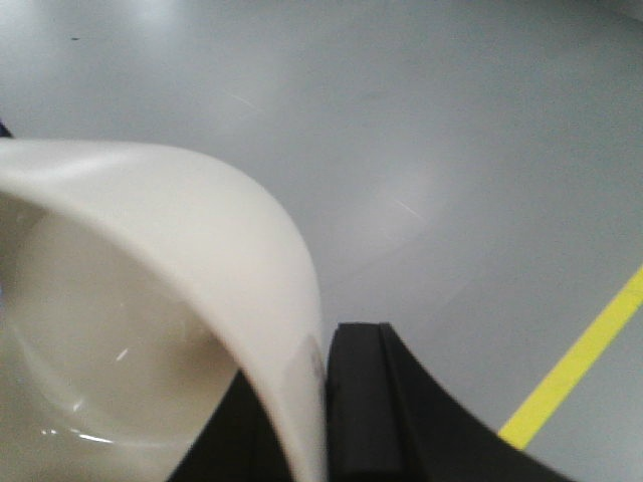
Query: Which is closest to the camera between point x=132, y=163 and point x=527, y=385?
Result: point x=132, y=163
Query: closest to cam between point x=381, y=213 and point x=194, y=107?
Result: It looks like point x=381, y=213 is nearer.
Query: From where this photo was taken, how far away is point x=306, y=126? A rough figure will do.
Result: Maybe 1.7 m.
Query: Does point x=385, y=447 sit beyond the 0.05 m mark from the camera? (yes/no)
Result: yes
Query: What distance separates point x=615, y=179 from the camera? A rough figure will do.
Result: 1.5 m from the camera.
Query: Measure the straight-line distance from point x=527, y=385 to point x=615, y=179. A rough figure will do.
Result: They're about 0.7 m apart.
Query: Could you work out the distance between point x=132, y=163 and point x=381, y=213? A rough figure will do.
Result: approx 1.4 m
